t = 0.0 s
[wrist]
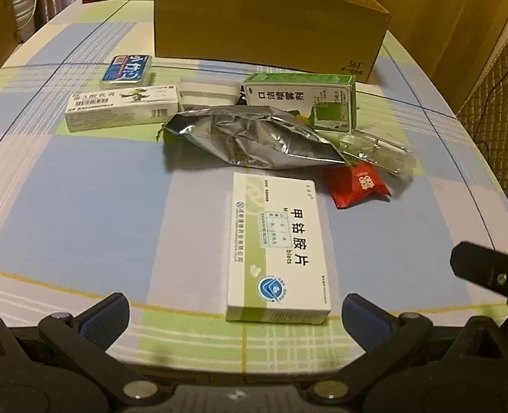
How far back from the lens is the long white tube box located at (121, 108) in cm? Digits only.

30.1

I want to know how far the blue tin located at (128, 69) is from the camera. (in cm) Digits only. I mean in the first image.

33.9

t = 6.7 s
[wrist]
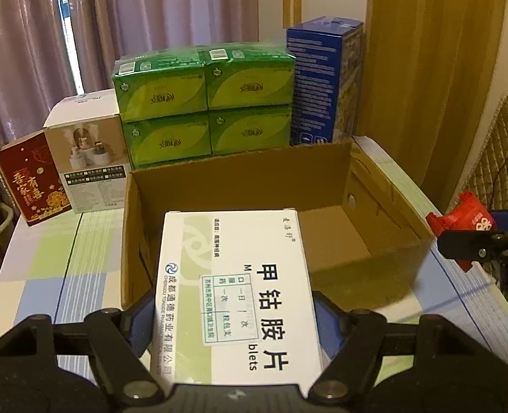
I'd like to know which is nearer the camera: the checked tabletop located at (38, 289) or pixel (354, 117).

checked tabletop located at (38, 289)

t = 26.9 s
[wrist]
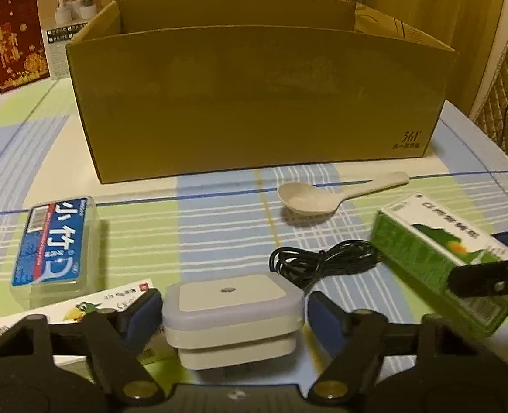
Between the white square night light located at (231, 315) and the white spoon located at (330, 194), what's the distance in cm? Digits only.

16.9

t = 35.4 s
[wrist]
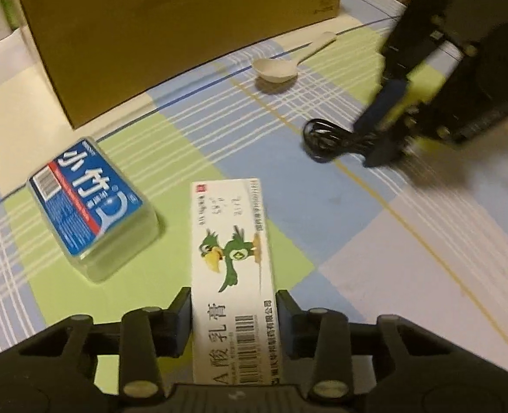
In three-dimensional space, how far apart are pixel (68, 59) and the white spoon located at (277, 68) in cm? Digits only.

17.1

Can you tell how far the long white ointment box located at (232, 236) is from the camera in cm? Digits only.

15.4

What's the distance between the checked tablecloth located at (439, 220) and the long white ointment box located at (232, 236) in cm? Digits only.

14.6

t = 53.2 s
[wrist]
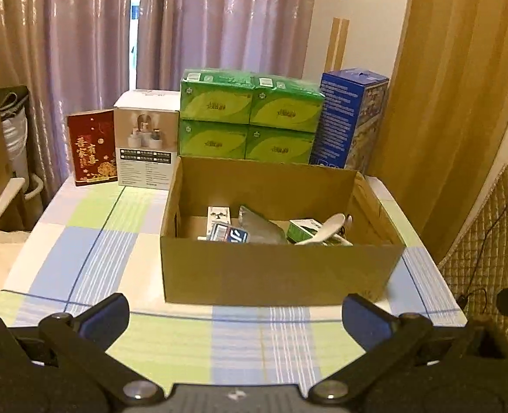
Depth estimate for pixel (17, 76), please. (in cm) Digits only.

107.8

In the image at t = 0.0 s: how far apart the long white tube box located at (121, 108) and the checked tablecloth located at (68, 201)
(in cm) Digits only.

11.2

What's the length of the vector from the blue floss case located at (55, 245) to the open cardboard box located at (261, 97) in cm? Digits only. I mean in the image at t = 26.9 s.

17.0

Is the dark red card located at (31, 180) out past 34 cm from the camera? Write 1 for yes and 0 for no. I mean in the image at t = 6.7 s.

1

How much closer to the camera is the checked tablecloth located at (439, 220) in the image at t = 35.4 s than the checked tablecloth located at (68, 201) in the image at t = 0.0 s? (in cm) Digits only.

5.3

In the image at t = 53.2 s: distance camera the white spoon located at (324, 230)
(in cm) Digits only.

47.8

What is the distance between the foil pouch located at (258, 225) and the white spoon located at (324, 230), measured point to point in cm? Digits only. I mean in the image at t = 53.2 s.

10.8

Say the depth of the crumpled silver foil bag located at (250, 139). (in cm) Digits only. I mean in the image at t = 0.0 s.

28.3

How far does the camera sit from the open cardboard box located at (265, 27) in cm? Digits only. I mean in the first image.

38.6

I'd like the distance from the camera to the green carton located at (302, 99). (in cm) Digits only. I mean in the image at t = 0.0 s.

30.6

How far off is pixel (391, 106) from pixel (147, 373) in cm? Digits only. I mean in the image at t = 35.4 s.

22.6

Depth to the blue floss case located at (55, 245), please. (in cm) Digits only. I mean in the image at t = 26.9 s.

16.7

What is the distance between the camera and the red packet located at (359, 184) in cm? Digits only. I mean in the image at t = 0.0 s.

29.5

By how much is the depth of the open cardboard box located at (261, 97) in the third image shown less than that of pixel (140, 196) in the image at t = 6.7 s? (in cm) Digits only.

17.3

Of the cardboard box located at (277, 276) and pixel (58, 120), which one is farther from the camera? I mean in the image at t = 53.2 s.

pixel (58, 120)

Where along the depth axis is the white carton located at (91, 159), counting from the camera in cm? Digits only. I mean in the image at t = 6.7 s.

44.3

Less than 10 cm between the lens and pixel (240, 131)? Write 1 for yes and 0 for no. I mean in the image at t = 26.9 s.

0

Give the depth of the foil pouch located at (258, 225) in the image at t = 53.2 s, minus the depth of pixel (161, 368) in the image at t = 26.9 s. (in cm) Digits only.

37.6

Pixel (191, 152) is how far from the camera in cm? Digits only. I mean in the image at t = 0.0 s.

30.9

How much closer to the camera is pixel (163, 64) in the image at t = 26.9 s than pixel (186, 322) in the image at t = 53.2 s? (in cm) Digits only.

21.3

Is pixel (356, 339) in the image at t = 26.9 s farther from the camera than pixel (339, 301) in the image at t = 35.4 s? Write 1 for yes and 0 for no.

0

